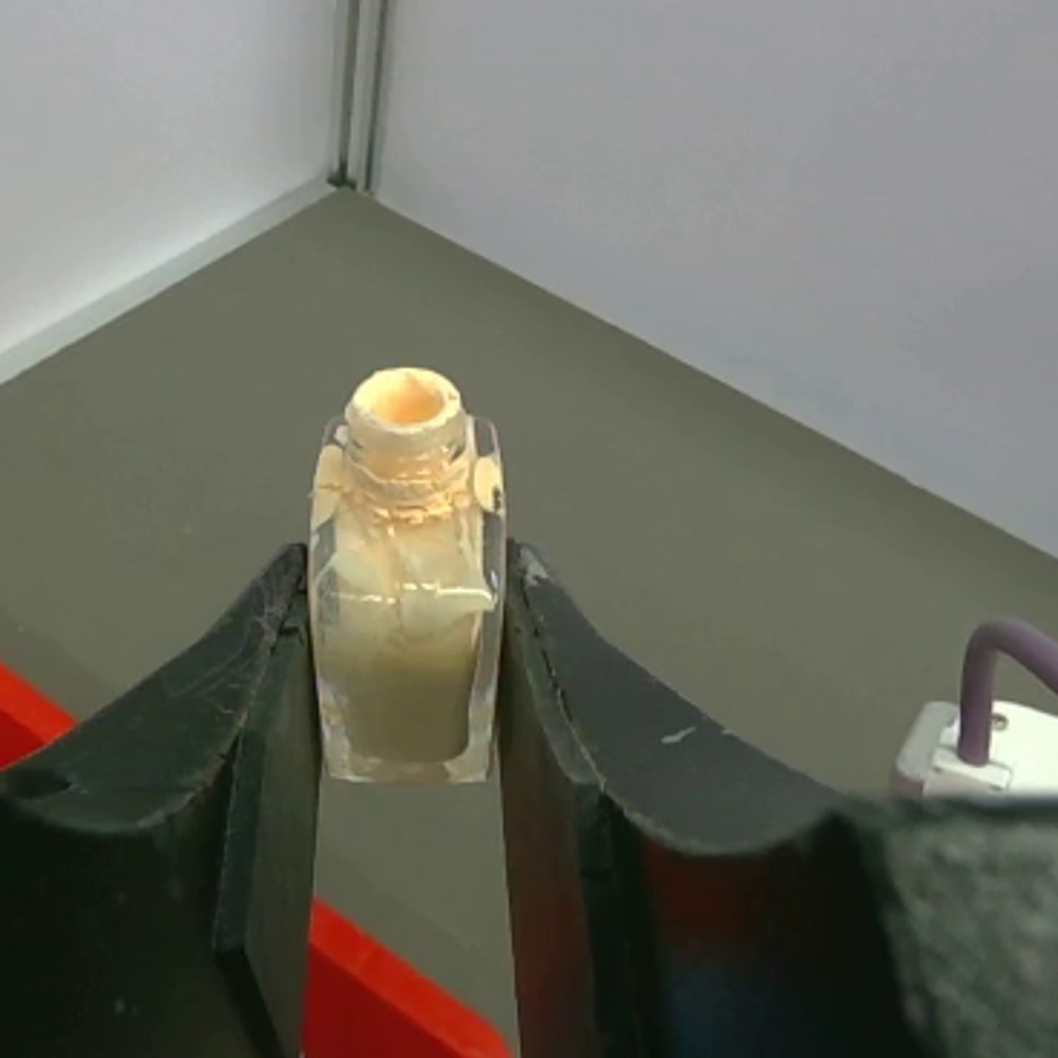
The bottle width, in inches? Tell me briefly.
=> About 0.8 inches, judging by the image.
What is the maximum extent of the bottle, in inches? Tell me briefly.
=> Somewhere around 1.8 inches.
